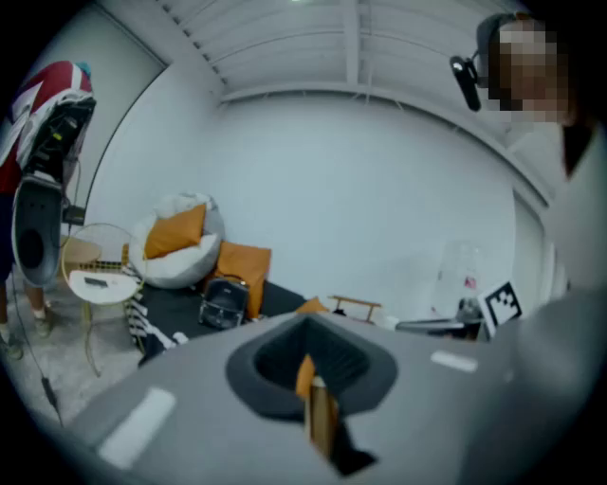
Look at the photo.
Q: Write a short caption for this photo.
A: A fisheye view of a white-walled room with seating, a small table and people at the edges.
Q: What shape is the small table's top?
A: Round
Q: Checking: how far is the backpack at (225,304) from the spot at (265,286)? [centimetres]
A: 34.9 cm.
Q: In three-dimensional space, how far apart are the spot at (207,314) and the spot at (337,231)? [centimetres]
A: 99.5 cm.
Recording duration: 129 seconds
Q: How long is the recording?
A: 129 seconds
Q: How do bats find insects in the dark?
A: Many bats use echolocation, making calls and listening for the echoes.
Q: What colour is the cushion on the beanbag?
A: Orange-brown
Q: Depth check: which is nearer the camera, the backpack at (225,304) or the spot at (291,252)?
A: The backpack at (225,304).
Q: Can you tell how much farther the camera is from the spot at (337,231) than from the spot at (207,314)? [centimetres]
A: 37.6 cm.
